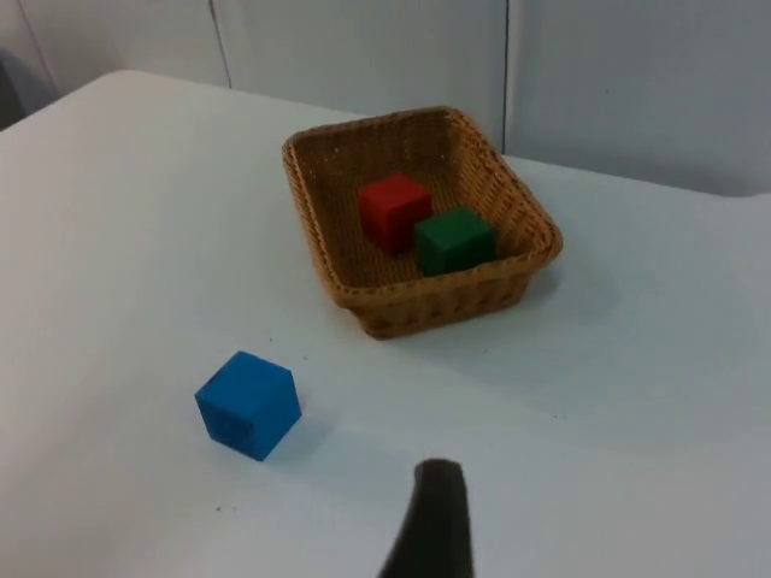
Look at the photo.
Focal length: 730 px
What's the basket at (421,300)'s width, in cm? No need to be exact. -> 19 centimeters
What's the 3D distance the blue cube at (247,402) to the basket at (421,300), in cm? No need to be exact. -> 15 centimeters
